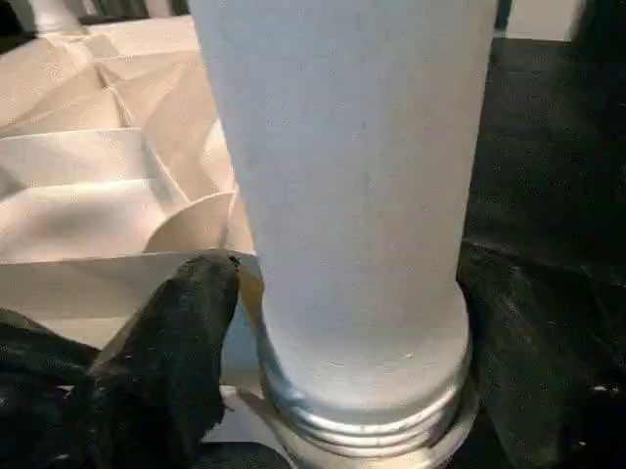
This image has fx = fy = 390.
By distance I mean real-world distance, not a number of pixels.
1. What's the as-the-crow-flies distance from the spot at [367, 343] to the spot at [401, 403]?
0.7 inches
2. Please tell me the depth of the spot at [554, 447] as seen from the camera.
2.5 inches
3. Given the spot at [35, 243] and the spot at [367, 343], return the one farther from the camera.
the spot at [35, 243]
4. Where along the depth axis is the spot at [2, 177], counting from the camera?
12.4 inches
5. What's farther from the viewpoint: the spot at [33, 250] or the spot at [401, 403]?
the spot at [33, 250]
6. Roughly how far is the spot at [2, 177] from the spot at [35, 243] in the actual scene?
4.1 inches
